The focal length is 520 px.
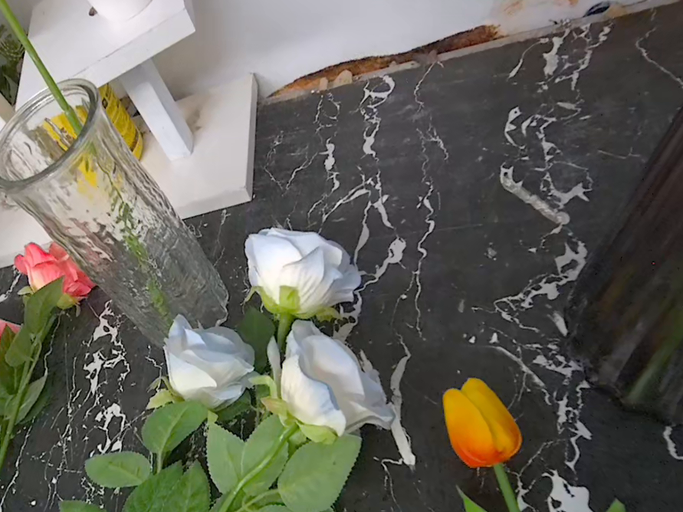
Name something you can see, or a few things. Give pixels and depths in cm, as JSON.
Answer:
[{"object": "orange tulip", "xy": [478, 422], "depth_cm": 30.0}]

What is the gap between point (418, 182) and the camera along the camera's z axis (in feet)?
1.46

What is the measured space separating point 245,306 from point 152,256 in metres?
0.11

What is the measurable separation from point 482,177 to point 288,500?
0.26 m

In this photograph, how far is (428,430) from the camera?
1.102ft

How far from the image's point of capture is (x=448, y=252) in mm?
405

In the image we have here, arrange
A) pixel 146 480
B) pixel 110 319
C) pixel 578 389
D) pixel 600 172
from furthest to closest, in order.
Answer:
pixel 110 319 → pixel 600 172 → pixel 578 389 → pixel 146 480

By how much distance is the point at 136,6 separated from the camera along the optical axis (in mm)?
376

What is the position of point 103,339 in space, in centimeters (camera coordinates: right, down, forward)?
(-22.0, 7.0, 43.7)

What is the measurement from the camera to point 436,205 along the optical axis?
16.92 inches

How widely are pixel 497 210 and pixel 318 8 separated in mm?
245

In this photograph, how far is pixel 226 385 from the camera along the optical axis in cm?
32.8

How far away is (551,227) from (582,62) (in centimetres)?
14.3

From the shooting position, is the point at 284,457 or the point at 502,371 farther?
the point at 502,371

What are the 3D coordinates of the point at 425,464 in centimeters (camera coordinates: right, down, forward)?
(4.8, 11.9, 32.4)

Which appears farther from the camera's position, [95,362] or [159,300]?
[95,362]

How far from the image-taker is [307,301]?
358 millimetres

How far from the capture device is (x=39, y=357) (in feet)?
1.44
